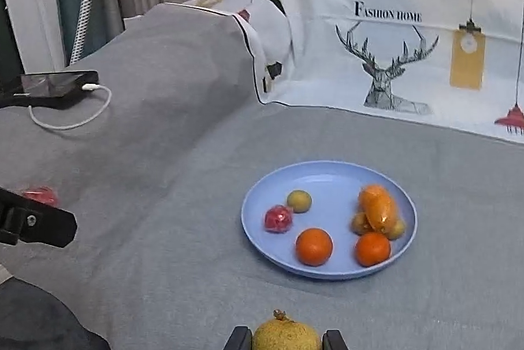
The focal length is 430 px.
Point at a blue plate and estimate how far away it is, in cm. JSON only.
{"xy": [332, 183], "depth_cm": 56.2}
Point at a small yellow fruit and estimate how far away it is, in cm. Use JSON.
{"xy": [287, 347], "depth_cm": 12.7}
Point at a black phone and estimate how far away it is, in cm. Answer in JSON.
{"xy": [47, 89], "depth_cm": 44.5}
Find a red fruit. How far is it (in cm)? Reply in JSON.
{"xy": [278, 219], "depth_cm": 49.0}
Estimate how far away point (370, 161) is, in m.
0.614
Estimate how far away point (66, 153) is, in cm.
41.8
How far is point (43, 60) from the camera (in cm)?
106.2
